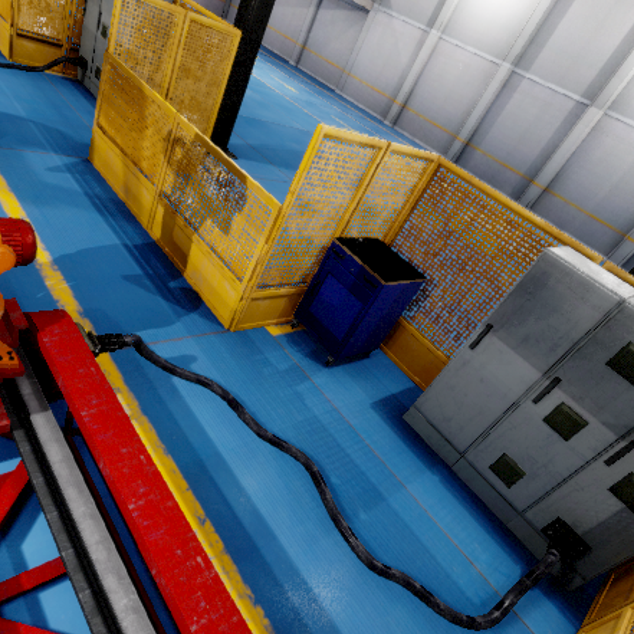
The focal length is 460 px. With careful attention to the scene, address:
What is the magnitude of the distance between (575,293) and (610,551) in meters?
2.12

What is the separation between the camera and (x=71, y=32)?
29.6ft

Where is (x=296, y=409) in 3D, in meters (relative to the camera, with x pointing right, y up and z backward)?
(-0.22, -0.91, -4.47)

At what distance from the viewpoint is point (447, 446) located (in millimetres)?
4818

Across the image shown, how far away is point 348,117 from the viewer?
2077 centimetres

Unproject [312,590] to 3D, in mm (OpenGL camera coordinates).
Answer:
(-41, -1892, -3073)

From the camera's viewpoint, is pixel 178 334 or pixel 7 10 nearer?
pixel 178 334

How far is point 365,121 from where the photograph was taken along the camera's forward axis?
21.9m

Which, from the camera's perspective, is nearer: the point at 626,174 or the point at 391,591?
the point at 391,591

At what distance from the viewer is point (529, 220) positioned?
486 cm

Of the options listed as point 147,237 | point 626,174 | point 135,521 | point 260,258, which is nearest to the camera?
point 135,521

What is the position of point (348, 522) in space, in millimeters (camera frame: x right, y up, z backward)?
(238, -1673, -3672)

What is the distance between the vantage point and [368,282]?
472cm

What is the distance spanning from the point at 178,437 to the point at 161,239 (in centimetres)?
302

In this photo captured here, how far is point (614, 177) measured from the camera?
727 inches

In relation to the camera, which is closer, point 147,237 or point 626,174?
point 147,237

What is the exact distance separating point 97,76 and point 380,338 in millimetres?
7720

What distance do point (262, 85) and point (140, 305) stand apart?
631 inches

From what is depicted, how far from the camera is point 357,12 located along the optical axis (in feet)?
81.8

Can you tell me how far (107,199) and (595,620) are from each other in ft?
22.6

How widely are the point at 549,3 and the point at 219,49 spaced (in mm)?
17322

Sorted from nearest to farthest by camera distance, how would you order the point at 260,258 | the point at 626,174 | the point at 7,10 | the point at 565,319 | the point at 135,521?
the point at 135,521, the point at 565,319, the point at 260,258, the point at 7,10, the point at 626,174

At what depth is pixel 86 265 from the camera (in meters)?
4.75
